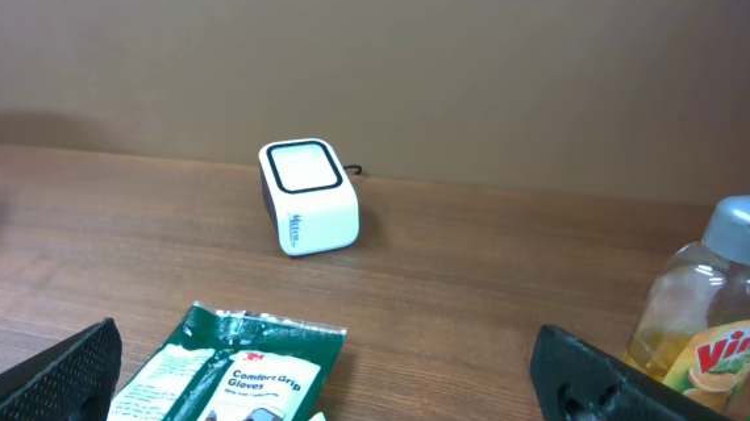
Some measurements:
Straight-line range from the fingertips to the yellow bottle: 25 centimetres.
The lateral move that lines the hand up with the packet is 6 centimetres left.
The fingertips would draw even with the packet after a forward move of 14 centimetres.
